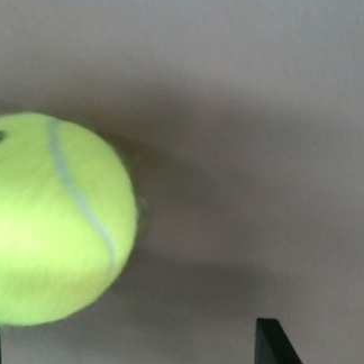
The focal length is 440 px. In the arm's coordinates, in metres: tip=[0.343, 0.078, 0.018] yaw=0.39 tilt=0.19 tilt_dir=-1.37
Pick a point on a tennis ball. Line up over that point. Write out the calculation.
Tennis ball: pixel (27, 219)
Where the gripper would land: (136, 292)
Error right in the picture: about -0.022 m
Error up in the picture: about 0.061 m
Picture right, in the arm's axes = (cos(yaw), sin(yaw)) = (cos(0.39), sin(0.39)) = (0.925, 0.380)
Picture up, in the arm's axes = (-sin(yaw), cos(yaw)) = (-0.380, 0.925)
Move = error right * picture right + error up * picture up = -0.022 * (0.925, 0.380) + 0.061 * (-0.380, 0.925) = (-0.044, 0.048) m
New position = tip + move = (0.343, 0.078) + (-0.044, 0.048) = (0.299, 0.126) m
Distance to move = sqrt((-0.044)^2 + 0.048^2) = 0.065 m
Lined up already (within 0.02 m)? 0.065 >= 0.02, so no
